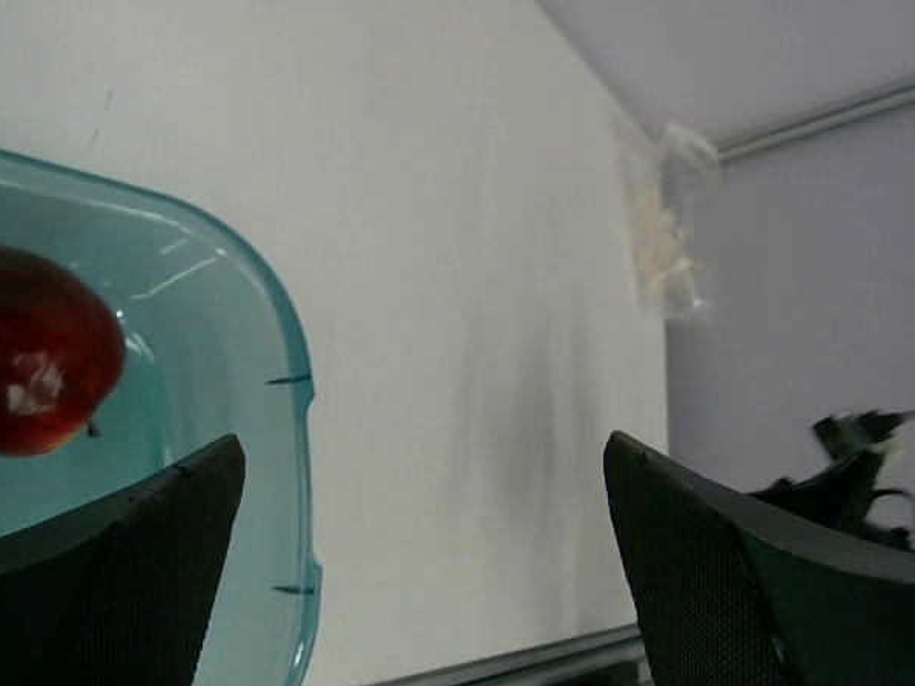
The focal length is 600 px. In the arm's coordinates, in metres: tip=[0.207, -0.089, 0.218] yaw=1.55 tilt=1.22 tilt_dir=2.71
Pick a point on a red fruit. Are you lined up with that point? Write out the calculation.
Red fruit: at (17, 346)
Spot straight below the gripper: (106, 448)
Error right in the picture ≈ -0.056 m
Error up in the picture ≈ 0.034 m
Picture right, in the arm's axes = (cos(yaw), sin(yaw)) = (cos(1.55), sin(1.55)) = (0.021, 1.000)
Picture up, in the arm's axes = (-sin(yaw), cos(yaw)) = (-1.000, 0.021)
Move = error right × picture right + error up × picture up = -0.056 × (0.021, 1.000) + 0.034 × (-1.000, 0.021) = (-0.035, -0.055) m
New position = tip + move = (0.207, -0.089) + (-0.035, -0.055) = (0.172, -0.144) m
Length of the move = √((-0.035)² + (-0.055)²) = 0.065 m
Lined up (within 0.02 m)? 0.065 ≥ 0.02, so no
